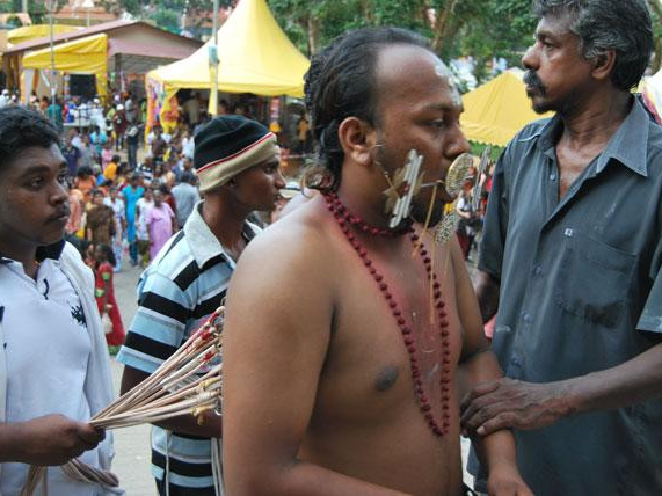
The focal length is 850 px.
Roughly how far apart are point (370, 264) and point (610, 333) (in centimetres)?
90

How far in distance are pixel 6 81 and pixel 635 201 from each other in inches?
1333

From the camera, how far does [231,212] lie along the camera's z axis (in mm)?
3169

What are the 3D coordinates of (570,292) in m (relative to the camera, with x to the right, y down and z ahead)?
(0.69, 0.13, 2.45)

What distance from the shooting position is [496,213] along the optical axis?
114 inches

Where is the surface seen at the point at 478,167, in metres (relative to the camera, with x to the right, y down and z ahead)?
(0.37, -0.20, 2.14)

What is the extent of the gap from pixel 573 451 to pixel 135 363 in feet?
4.61

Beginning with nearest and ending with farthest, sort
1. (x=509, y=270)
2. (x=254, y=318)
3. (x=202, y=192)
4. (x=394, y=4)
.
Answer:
(x=254, y=318) < (x=509, y=270) < (x=202, y=192) < (x=394, y=4)

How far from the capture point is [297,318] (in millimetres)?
1627

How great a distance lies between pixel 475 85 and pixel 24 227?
84.3 feet

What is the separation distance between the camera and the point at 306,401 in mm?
1644

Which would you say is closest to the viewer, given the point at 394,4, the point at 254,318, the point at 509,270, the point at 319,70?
the point at 254,318

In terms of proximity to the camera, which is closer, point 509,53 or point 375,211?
point 375,211

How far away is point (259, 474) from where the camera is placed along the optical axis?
1614 millimetres

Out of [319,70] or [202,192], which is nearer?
[319,70]

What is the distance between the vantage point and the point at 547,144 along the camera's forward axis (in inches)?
106

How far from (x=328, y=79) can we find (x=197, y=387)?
0.84 meters

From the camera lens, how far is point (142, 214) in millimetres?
12315

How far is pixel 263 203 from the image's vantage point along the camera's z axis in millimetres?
3201

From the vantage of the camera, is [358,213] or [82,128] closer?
[358,213]

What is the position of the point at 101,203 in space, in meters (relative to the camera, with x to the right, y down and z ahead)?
(-3.09, -0.60, 11.49)

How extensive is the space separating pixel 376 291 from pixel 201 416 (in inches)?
20.9

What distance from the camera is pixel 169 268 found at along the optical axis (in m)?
2.90
